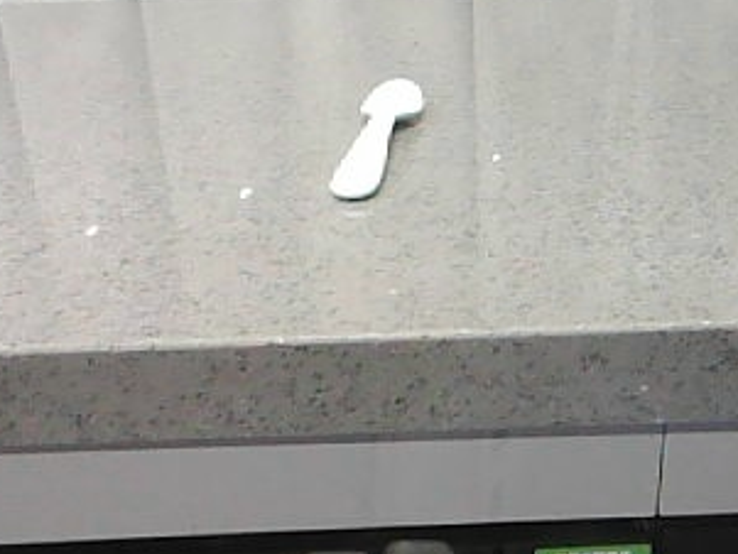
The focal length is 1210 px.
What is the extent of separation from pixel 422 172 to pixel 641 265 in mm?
144

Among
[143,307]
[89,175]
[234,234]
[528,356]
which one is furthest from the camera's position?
[89,175]

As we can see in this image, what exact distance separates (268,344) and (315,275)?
56 mm

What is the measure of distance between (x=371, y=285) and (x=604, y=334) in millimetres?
92

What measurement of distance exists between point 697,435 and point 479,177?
17.5cm

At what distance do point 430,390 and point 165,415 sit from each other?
0.094 meters

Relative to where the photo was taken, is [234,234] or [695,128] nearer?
[234,234]

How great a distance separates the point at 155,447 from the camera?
44.3 cm

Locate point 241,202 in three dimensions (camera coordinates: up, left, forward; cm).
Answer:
(3.4, 5.8, 55.1)

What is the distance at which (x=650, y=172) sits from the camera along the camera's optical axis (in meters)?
0.566

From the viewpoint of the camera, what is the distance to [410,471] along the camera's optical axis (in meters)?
0.451

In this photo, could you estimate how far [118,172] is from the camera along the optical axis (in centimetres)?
59.7

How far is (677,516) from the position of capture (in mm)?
463

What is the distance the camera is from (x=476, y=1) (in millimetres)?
946

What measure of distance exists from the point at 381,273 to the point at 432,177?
11.2 centimetres

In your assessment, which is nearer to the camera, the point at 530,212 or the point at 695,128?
the point at 530,212

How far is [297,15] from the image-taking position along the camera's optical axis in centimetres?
92.0

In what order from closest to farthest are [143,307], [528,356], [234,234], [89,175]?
[528,356] < [143,307] < [234,234] < [89,175]

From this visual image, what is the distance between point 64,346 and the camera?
1.388 ft

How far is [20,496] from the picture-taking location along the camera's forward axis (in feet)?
1.482

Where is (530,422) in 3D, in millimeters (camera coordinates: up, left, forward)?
(-52, -57, 432)

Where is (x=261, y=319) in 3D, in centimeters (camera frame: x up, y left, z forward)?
(-1.6, 3.9, 43.6)
